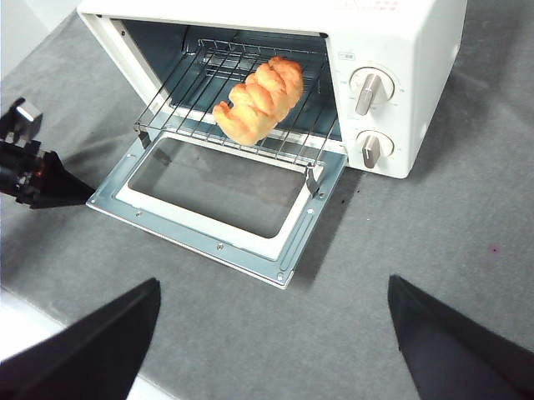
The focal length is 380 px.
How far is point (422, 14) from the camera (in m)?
0.266
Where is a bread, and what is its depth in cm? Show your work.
Pixel: (271, 91)
Opposite edges: (226, 134), (297, 64)
Size in the image = √((297 − 226)² + (134 − 64)²) = 100 px
Real size ≈ 10.4 cm
Distance = focal length × real size / size in the image = 380 × 10.4 / 100 = 39.5 cm
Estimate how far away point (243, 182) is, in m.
0.487
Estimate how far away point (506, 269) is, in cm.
35.1
